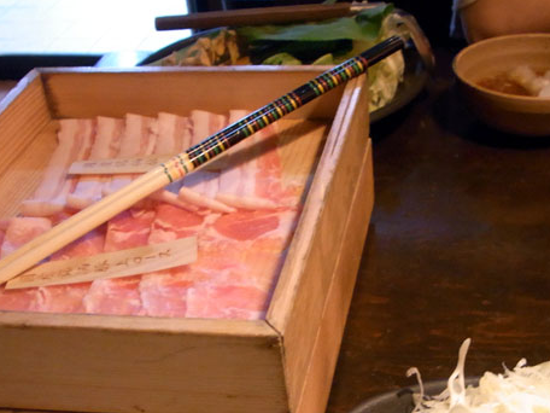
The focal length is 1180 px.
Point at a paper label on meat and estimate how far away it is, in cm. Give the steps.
Pixel: (110, 263)
Edge pixels: (6, 283), (194, 249)
Size in pixels = √((194 - 6)² + (283 - 249)²) = 191 px
Actual size ≈ 8.3 cm
Depth = focal length · actual size / size in pixels = 1180 · 8.3 / 191 = 51.3 cm
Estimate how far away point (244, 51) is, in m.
0.750
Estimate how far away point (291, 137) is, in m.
0.607
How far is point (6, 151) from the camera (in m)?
0.600
